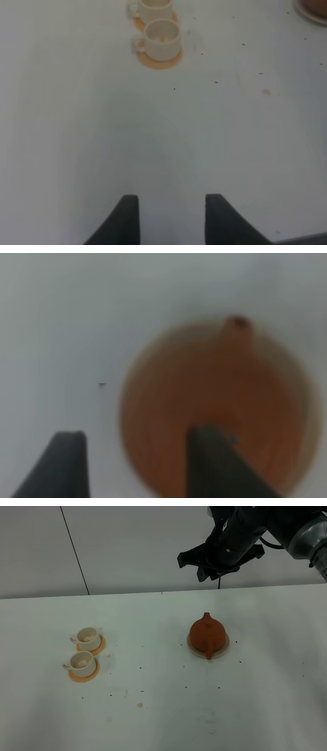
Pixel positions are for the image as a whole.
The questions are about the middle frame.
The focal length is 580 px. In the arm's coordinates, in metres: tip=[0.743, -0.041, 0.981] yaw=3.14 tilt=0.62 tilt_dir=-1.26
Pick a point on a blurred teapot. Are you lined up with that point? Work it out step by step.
Blurred teapot: at (224, 398)
Going straight down, the gripper lands at: (180, 431)
Error right in the picture ≈ 0.024 m
Error up in the picture ≈ 0.017 m
Picture right, in the arm's axes = (cos(yaw), sin(yaw)) = (cos(3.14), sin(3.14)) = (-1.000, 0.002)
Picture up, in the arm's axes = (-sin(yaw), cos(yaw)) = (-0.002, -1.000)
Move = error right × picture right + error up × picture up = 0.024 × (-1.000, 0.002) + 0.017 × (-0.002, -1.000) = (-0.024, -0.017) m
Goal = tip + move = (0.743, -0.041) + (-0.024, -0.017) = (0.719, -0.058) m
Distance to move = √((-0.024)² + (-0.017)²) = 0.029 m
Lined up (within 0.02 m)? 0.029 ≥ 0.02, so no
